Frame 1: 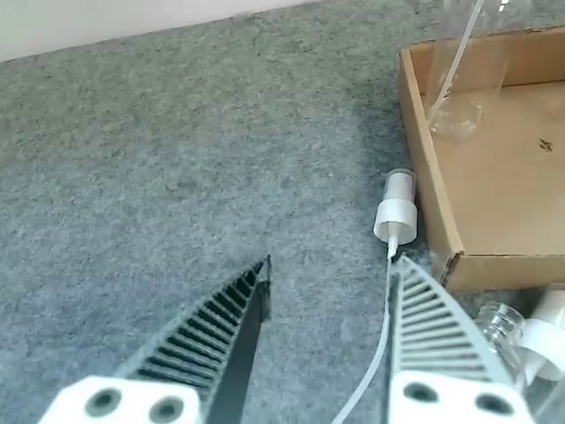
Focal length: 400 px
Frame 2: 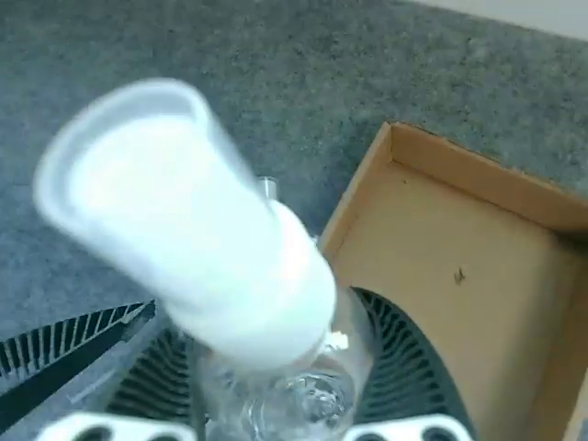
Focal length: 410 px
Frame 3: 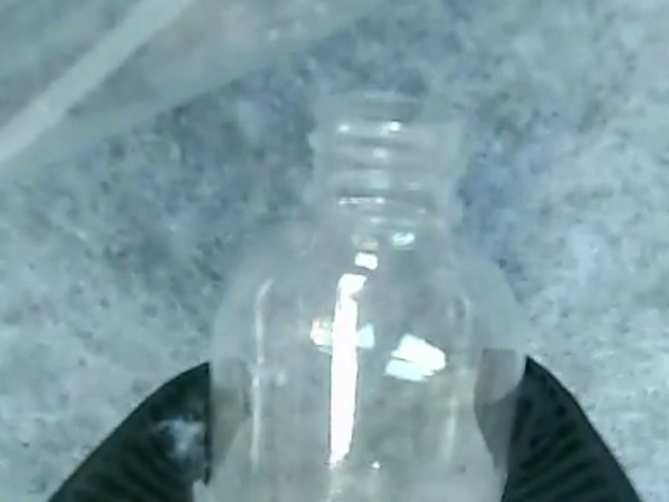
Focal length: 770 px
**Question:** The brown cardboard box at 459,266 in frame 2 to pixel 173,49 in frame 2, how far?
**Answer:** Approximately 28.5 cm.

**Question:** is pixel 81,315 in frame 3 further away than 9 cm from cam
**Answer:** Yes.

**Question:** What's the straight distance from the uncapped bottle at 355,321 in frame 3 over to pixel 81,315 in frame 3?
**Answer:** Approximately 4.8 cm.

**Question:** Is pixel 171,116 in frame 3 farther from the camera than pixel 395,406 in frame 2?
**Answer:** Yes.

